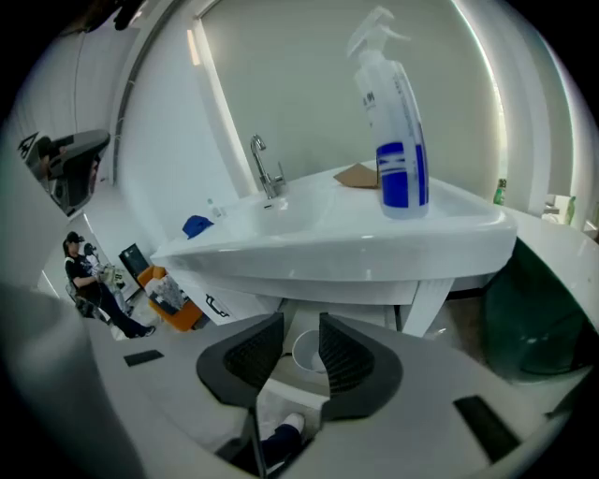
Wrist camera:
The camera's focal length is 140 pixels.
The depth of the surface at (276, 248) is 14.0 centimeters.
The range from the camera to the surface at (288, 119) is 57.2 centimeters.
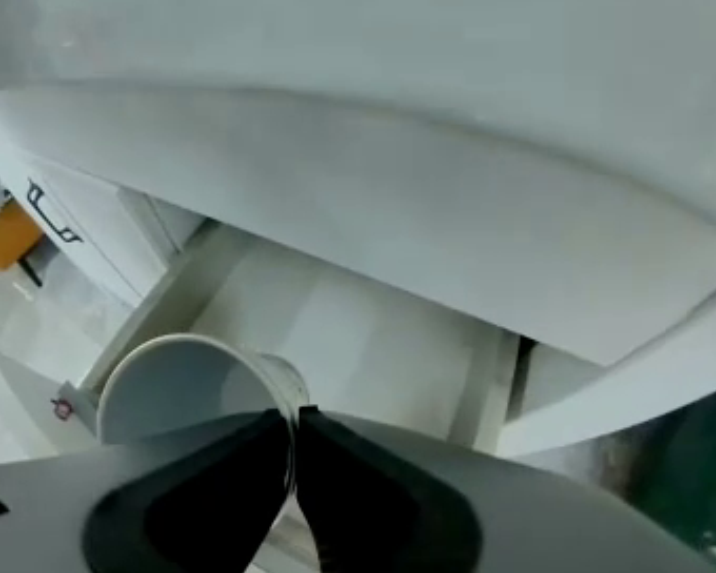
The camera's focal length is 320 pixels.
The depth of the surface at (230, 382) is 12.7 centimeters.
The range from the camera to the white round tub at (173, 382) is 11.5 centimeters.
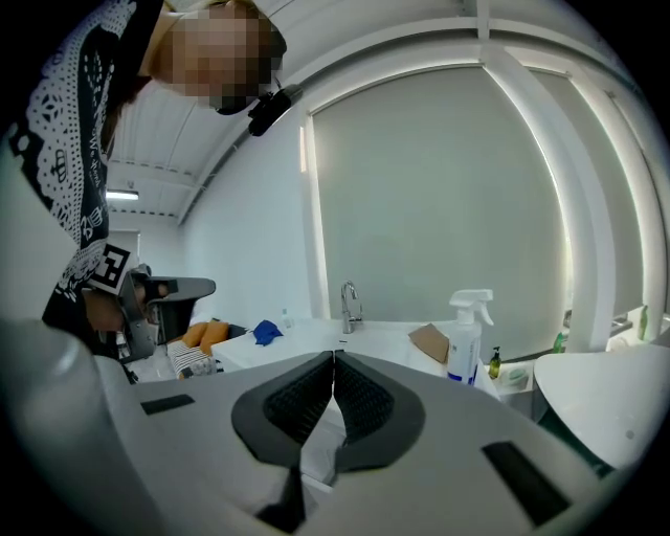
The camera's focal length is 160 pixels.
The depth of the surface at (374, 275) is 89.9 centimeters.
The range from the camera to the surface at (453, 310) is 70.3 centimeters.
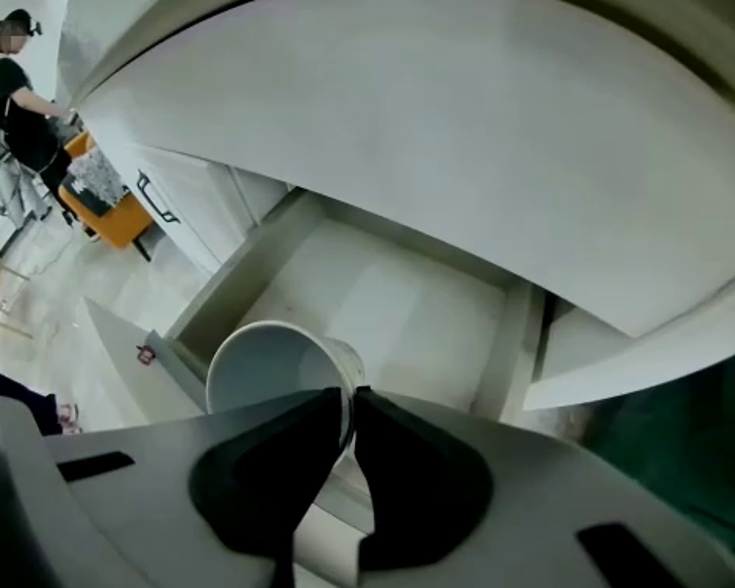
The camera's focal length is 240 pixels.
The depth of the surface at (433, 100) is 5.8 centimeters.
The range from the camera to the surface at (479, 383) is 20.6 centimeters.
